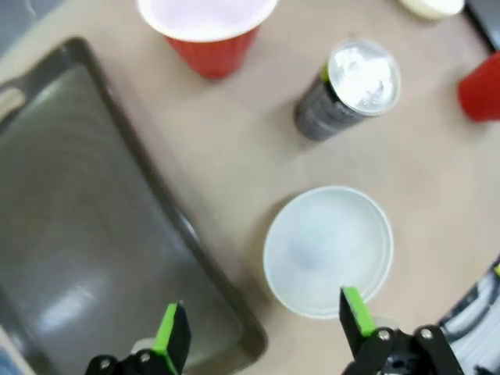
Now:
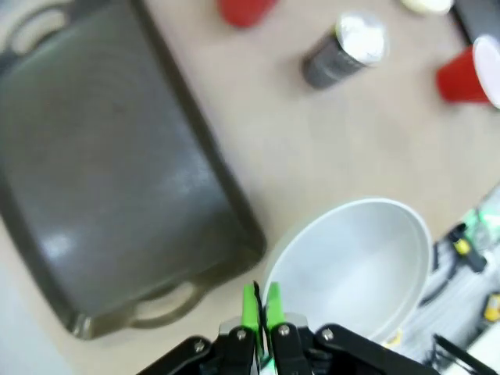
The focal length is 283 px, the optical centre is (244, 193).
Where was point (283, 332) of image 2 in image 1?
on the gripper
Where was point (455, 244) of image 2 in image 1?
[495, 268]
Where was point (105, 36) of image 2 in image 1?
[63, 111]
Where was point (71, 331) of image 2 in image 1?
out of view
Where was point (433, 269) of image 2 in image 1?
[471, 301]
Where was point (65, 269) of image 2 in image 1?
[66, 359]
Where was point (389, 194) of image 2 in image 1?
[418, 251]
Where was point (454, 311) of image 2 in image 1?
[494, 334]
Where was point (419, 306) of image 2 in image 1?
[458, 340]
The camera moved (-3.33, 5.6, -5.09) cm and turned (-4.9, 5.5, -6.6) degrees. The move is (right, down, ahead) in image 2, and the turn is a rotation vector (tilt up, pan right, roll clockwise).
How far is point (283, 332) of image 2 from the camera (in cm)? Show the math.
In image 1: it moves with the camera, so can't triangulate
Depth by eye ~ 9.2 cm
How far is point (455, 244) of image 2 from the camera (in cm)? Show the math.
In image 1: (495, 268)
Lens distortion: too large to triangulate
Depth by eye ~ 48.8 cm
